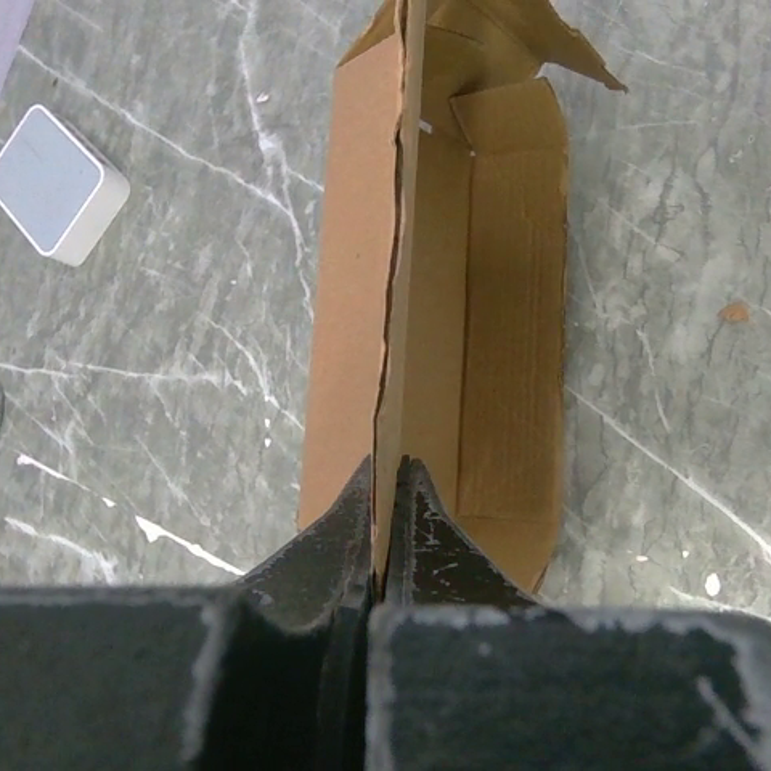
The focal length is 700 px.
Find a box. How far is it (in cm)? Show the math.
Pixel: (52, 180)
Opposite edges: (21, 232), (88, 143)
Span in the image = √((88 - 21)² + (232 - 143)²) = 111 px
Actual span ≈ 7.3 cm
Depth = focal length × actual span / span in the image = 700 × 7.3 / 111 = 46.0 cm
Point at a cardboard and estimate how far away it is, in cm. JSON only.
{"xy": [440, 280], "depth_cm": 30.1}
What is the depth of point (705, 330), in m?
0.29
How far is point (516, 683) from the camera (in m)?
0.03
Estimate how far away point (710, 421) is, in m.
0.29
